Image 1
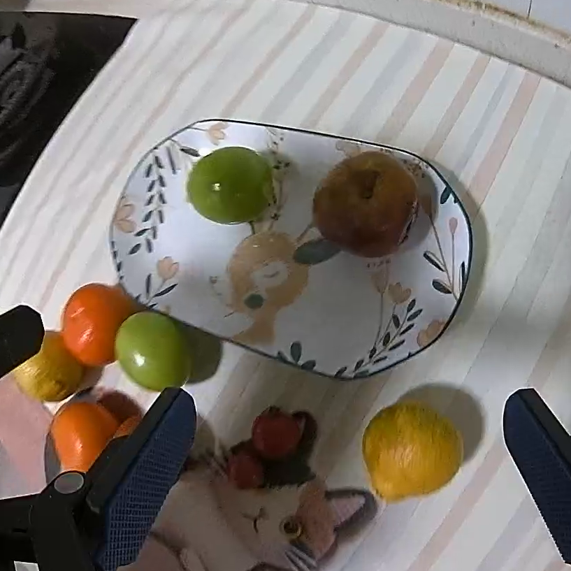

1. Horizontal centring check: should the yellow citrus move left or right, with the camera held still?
left
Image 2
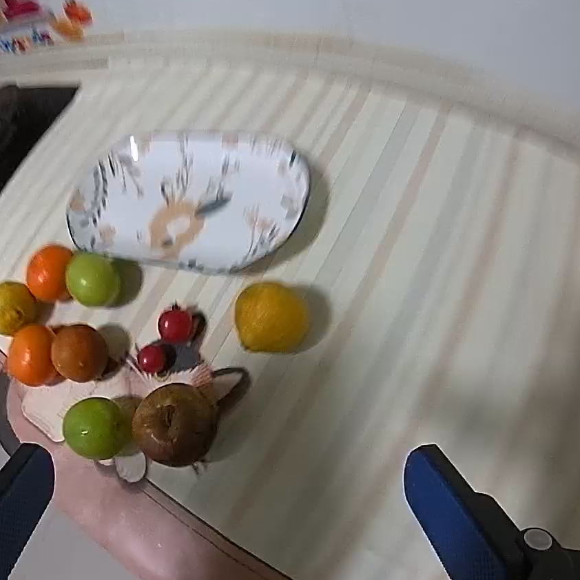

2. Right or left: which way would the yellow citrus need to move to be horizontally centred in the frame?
right
